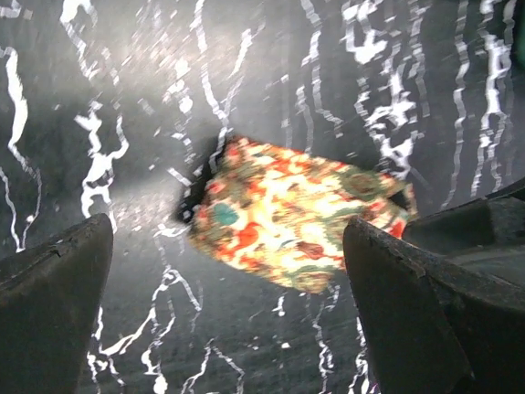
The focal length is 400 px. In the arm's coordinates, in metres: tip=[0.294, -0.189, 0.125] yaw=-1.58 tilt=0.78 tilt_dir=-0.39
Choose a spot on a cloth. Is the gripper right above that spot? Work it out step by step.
Cloth: pixel (284, 195)
Going straight down, the gripper lands at: (170, 179)
Offset right in the image ~ 0.050 m
Offset up in the image ~ -0.003 m
Image right, in the arm's axes = (cos(yaw), sin(yaw)) = (cos(-1.58), sin(-1.58)) = (-0.009, -1.000)
Image up, in the arm's axes = (-sin(yaw), cos(yaw)) = (1.000, -0.009)
Move = offset right * image right + offset up * image up = 0.050 * (-0.009, -1.000) + (-0.003) * (1.000, -0.009) = (-0.003, -0.050) m
Goal = tip + move = (0.294, -0.189) + (-0.003, -0.050) = (0.291, -0.239) m
Distance to move = sqrt((-0.003)**2 + (-0.050)**2) = 0.050 m
Lined up (within 0.02 m)? 0.050 >= 0.02, so no
